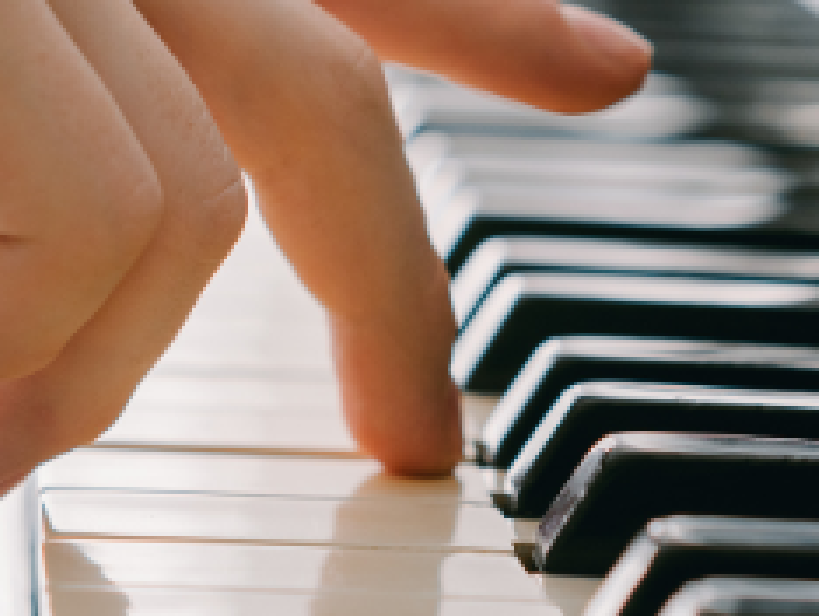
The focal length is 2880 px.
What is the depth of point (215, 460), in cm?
31.6
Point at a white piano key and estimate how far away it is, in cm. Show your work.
Pixel: (306, 568)
Endpoints: (47, 554), (593, 582)
Size in pixels = √((593 - 47)² + (582 - 554)²) = 547 px
Actual size ≈ 5.4 cm
Depth = focal length · actual size / size in pixels = 2880 · 5.4 / 547 = 28.4 cm
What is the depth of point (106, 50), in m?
0.284
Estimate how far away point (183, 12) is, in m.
0.303
